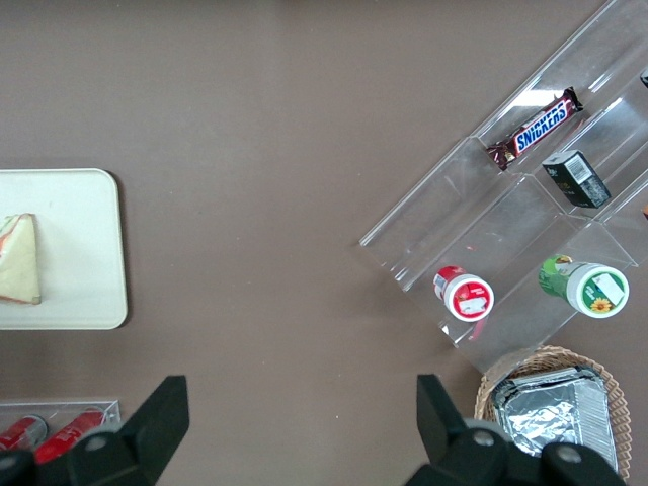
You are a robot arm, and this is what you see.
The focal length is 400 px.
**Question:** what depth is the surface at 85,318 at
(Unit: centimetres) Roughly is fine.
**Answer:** 64

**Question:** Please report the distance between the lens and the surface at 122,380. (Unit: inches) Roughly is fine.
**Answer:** 26

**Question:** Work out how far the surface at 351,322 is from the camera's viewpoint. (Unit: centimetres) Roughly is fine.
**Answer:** 62

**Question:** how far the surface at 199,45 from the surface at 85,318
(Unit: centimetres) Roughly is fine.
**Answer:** 45

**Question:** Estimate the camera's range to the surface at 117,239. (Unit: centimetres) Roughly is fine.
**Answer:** 62

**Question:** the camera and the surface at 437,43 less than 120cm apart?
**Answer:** Yes.

